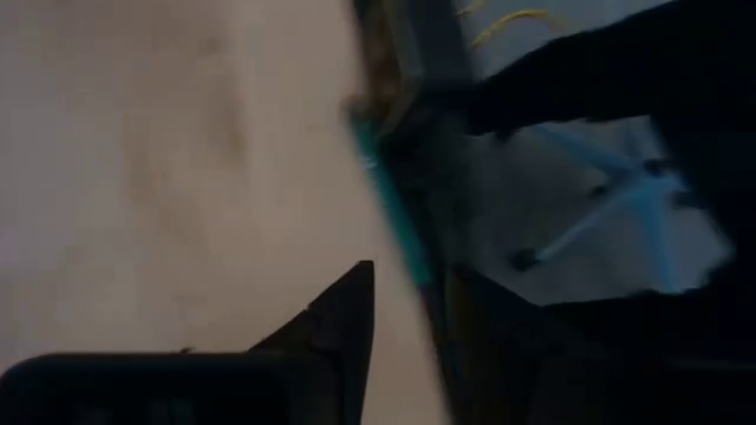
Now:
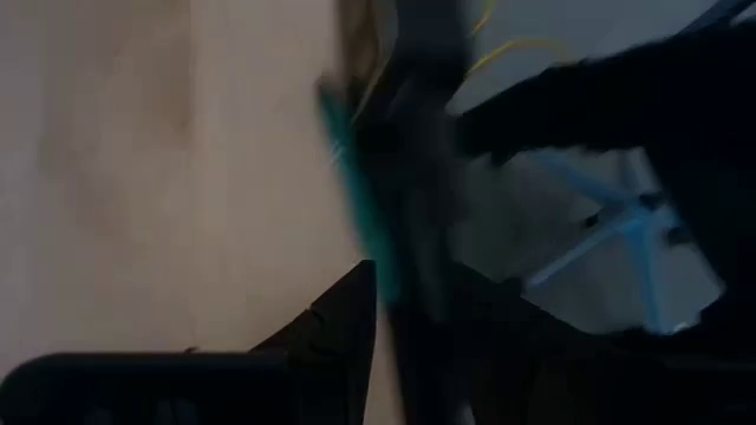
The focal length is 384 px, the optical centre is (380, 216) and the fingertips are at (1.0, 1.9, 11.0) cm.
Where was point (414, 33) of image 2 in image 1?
[434, 68]
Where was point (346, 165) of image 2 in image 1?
[374, 174]
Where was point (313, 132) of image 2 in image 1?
[342, 148]
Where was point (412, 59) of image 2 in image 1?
[434, 90]
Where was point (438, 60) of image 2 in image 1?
[454, 89]
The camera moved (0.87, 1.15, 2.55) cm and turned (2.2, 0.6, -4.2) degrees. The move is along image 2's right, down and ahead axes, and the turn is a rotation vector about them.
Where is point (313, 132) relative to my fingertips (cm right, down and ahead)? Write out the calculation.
Match in image 1: (342, 148)
Lens distortion: small
Without the rotation = (342, 148) rotated by (-2.2, -0.6, 4.2) degrees = (343, 160)
Disparity in x = 343 - 313 = 30 px
Pixels from centre = 343 - 380 = -37 px
Depth = (focal length * move right - pixels from centre * move ahead) / disparity = (384 * 0.87 - (-37) * 2.55) / 30 = (334.08 - (-94.35)) / 30 = 428.43 / 30 = 14.3 cm
Right of the camera = (x - centre x) * depth / focal length = (313 - 380) * 14.3 / 384 = -2.5 cm
Down from the camera = (y - centre y) * depth / focal length = (132 - 216) * 14.3 / 384 = -3.1 cm
Offset = (right, down, depth) - fingertips = (-2.5, -3.1, 14.3) - (1.0, 1.9, 11.0) = (-3.5, -5.0, 3.3) cm
If I closed now, would that point be between the fingertips? no
